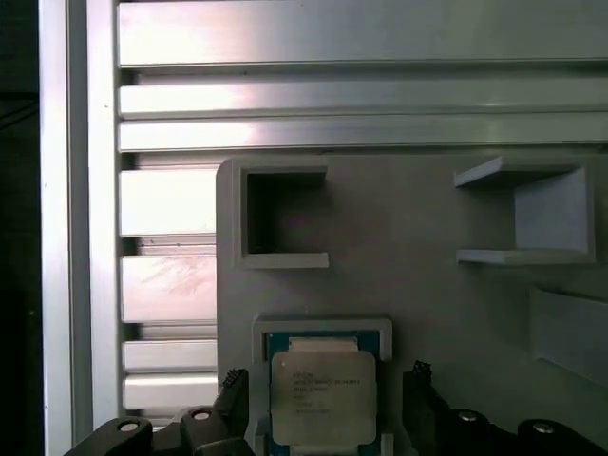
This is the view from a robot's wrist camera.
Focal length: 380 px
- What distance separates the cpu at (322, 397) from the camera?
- Around 0.152 metres.
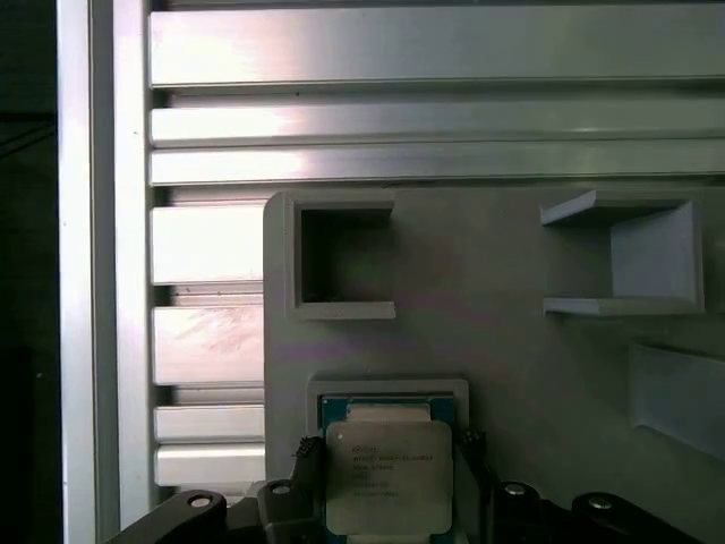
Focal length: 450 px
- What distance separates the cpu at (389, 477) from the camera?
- Around 0.150 metres.
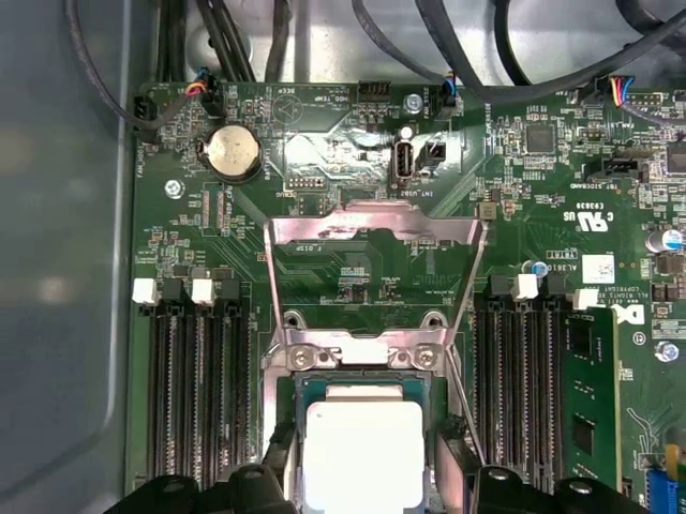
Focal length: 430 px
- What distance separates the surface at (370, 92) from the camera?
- Around 0.169 metres.
